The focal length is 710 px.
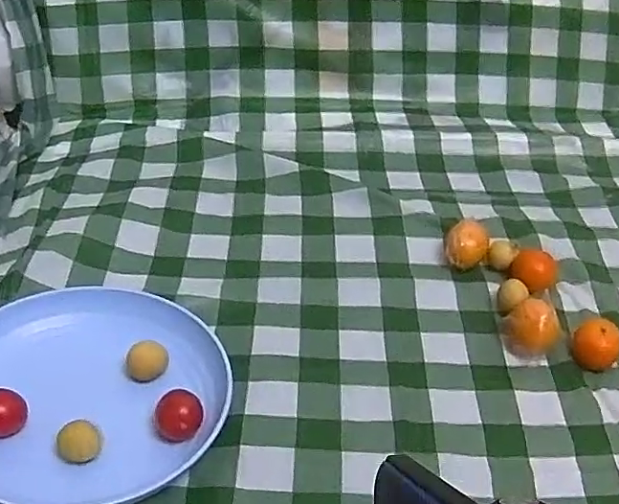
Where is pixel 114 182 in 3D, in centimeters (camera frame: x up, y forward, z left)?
(6.7, 66.4, 18.5)

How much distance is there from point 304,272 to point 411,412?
0.163 meters

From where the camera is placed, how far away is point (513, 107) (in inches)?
31.68

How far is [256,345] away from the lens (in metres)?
0.501

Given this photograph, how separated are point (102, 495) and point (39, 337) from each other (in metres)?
0.150

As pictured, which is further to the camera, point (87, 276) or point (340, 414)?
point (87, 276)

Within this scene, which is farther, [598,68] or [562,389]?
[598,68]

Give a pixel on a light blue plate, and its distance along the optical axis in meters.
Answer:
[30,350], 0.471 meters

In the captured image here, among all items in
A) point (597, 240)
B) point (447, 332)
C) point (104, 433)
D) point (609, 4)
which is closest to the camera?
point (104, 433)

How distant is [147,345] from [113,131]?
0.357 meters

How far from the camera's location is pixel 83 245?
0.567m

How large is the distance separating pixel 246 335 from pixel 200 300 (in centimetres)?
5.3

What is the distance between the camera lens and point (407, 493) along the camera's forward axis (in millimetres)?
120

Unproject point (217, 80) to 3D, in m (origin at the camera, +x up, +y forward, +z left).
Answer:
(0.196, 0.795, 0.100)

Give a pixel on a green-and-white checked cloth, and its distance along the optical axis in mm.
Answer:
(364, 187), 673 mm

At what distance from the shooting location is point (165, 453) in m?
0.410

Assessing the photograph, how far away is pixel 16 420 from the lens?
1.324ft

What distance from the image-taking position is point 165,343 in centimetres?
48.5

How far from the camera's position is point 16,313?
480 mm
